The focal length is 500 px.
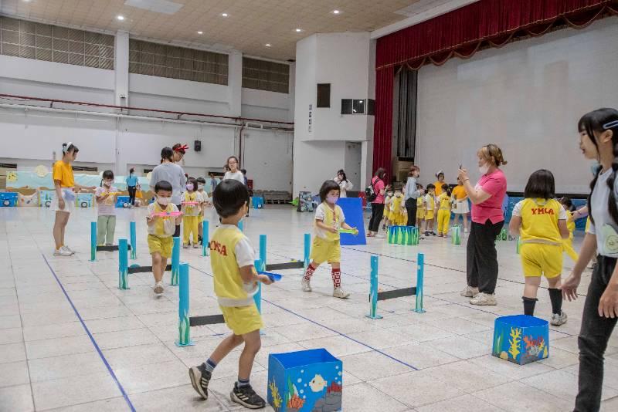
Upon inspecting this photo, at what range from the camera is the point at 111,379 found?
129 inches

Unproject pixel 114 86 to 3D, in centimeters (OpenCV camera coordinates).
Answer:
(-881, -545, 2272)

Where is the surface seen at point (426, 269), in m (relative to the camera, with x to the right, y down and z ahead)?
(1.85, 1.01, 7.90)

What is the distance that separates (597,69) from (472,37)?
3.80 meters

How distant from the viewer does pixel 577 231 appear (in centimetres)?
1599

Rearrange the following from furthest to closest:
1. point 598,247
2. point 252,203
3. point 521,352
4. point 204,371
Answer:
1. point 252,203
2. point 521,352
3. point 204,371
4. point 598,247

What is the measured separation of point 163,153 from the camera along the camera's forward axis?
7312 mm

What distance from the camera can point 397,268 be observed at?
7.88 meters

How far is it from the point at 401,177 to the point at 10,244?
1476 centimetres

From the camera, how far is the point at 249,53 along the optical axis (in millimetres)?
25578

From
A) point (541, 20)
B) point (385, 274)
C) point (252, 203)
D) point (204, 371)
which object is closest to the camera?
point (204, 371)

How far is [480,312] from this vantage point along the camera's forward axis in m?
5.34

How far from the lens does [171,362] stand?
3613 mm

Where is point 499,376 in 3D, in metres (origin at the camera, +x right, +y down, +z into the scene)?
(1.34, 1.20, 3.51)

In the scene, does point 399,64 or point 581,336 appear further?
point 399,64

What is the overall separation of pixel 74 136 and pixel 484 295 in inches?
822

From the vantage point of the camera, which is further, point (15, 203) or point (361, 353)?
point (15, 203)

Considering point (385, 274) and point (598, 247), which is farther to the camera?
point (385, 274)

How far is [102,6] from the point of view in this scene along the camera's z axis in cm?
1902

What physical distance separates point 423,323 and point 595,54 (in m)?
12.9

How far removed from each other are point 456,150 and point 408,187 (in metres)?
7.07

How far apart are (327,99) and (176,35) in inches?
302

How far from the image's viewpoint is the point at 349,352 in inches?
154
